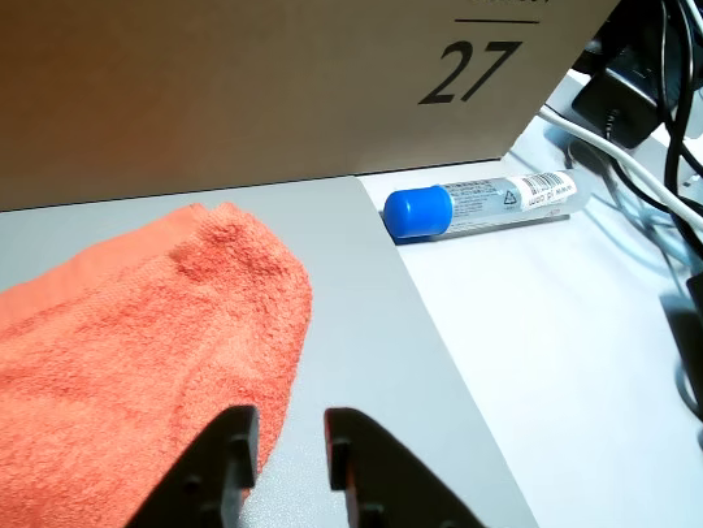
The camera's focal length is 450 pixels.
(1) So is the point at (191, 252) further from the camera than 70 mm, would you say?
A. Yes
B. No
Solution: A. Yes
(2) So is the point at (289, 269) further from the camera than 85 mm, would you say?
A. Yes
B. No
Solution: A. Yes
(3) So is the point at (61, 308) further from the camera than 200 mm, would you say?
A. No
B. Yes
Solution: A. No
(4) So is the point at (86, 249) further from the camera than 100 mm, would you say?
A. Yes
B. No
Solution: A. Yes
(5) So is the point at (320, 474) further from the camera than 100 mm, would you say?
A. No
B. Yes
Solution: B. Yes
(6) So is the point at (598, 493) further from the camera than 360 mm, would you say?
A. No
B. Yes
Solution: A. No
